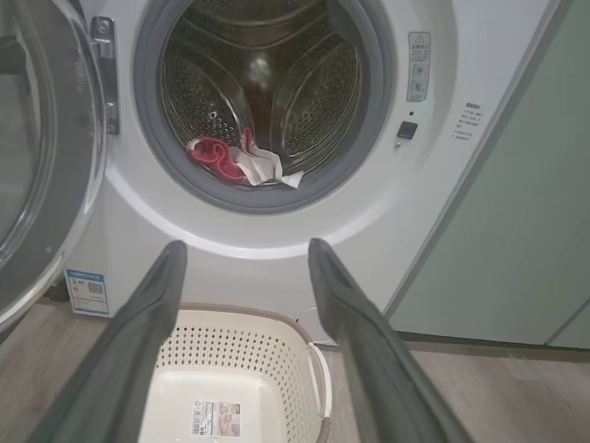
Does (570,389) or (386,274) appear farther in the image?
(570,389)

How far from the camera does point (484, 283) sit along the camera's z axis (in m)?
0.64

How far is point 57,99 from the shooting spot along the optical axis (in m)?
0.26

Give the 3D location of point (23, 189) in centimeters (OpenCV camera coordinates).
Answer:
(-28.0, -3.4, 28.3)

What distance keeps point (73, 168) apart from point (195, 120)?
0.25 meters

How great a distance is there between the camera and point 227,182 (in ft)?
1.77

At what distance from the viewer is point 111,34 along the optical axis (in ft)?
1.16

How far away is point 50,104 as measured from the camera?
0.872ft

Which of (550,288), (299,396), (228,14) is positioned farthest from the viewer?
(550,288)

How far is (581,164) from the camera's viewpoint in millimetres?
519

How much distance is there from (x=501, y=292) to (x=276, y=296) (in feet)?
1.49

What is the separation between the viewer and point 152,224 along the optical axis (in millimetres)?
478

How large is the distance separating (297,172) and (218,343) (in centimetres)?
35.1

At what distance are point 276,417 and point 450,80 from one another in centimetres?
58.8

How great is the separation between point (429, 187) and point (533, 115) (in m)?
0.17

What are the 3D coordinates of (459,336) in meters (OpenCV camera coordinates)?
(0.370, 0.261, 0.727)

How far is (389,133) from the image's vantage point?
0.46 metres

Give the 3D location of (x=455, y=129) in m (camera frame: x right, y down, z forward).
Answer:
(0.217, -0.124, 0.448)

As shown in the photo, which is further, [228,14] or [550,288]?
[550,288]

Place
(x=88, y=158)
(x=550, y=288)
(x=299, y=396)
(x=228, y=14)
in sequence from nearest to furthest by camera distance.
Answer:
1. (x=88, y=158)
2. (x=228, y=14)
3. (x=299, y=396)
4. (x=550, y=288)

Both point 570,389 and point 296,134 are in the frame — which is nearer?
point 296,134

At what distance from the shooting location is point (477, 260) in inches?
23.76

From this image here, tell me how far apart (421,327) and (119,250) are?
0.63m
